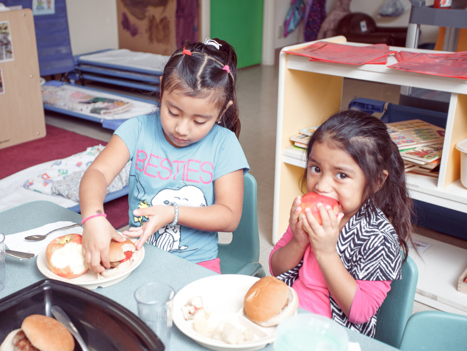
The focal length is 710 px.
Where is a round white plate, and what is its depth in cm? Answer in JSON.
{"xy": [89, 274], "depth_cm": 138.8}
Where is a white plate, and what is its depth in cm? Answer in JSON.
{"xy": [222, 310], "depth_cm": 129.8}
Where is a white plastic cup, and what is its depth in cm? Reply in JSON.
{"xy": [156, 309], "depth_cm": 117.2}
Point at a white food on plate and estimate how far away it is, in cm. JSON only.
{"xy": [216, 330], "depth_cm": 122.3}
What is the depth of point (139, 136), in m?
1.714
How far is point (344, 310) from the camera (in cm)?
145.5
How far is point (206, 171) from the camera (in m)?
1.673
